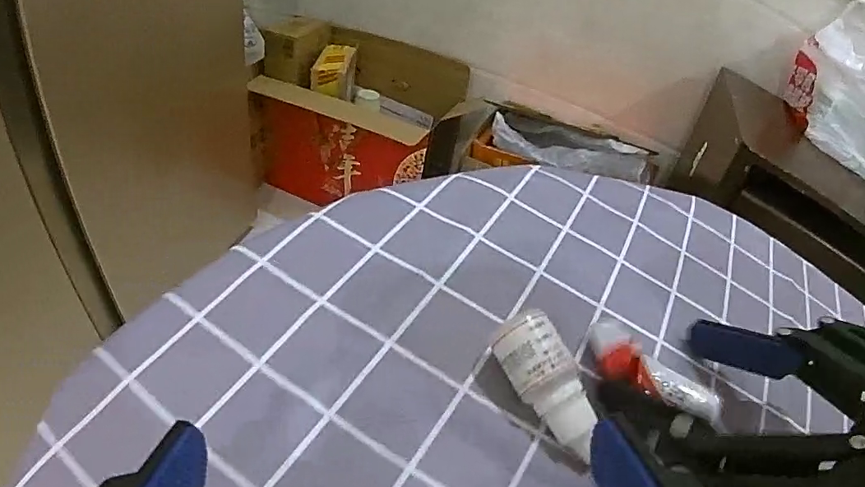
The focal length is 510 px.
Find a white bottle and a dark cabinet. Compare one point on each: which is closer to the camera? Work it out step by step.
White bottle: at (543, 373), depth ≈ 16.9 cm
Dark cabinet: at (770, 163), depth ≈ 51.9 cm
Depths: 16.9 < 51.9
Closer to the camera: white bottle
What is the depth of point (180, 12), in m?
0.67
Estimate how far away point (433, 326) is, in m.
0.20
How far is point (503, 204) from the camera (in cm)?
26.0
